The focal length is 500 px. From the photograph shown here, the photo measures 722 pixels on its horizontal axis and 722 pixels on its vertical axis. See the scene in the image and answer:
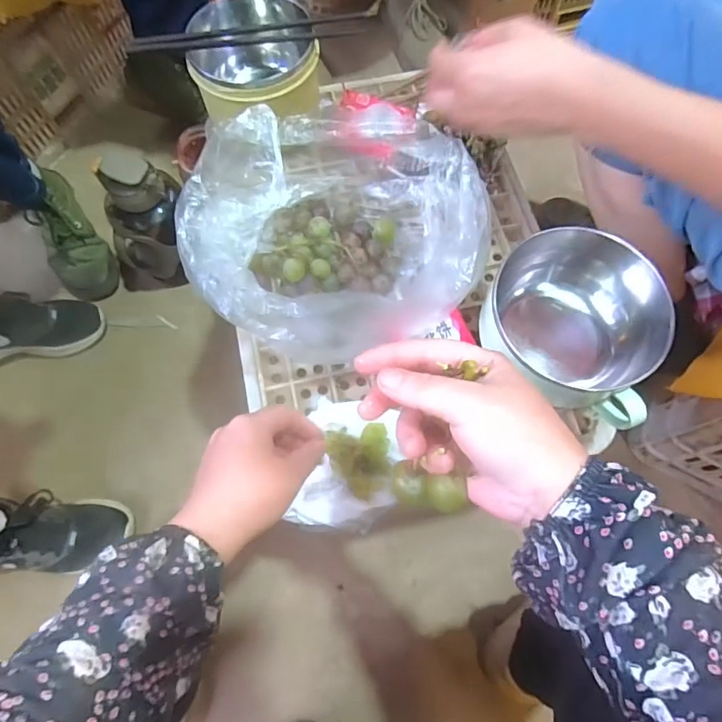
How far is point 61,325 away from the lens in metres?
0.792

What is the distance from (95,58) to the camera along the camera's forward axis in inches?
36.71

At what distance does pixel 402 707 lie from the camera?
643 mm

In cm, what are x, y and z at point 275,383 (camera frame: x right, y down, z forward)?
(-8.7, 2.3, 51.3)

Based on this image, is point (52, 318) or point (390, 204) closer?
point (390, 204)

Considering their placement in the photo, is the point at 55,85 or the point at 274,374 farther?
the point at 55,85

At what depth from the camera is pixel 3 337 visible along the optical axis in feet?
2.484

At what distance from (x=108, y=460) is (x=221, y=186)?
482 millimetres

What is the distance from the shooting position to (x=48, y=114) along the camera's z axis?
895 mm

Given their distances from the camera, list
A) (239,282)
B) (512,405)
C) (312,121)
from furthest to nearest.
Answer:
(312,121), (239,282), (512,405)

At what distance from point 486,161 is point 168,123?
78.3 cm

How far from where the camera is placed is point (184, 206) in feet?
1.481

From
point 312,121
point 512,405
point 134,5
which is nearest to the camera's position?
point 512,405

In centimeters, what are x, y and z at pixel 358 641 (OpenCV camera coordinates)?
(-0.3, 37.8, 67.8)

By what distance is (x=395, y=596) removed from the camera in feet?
2.285

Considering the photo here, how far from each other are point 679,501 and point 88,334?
0.956m

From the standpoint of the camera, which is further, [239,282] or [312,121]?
[312,121]

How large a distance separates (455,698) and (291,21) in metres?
0.817

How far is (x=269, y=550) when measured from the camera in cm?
71.9

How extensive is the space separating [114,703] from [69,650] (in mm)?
32

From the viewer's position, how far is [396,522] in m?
0.726

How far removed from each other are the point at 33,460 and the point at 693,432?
3.050 feet

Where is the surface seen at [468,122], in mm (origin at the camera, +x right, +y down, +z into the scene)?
(80, -178, 377)
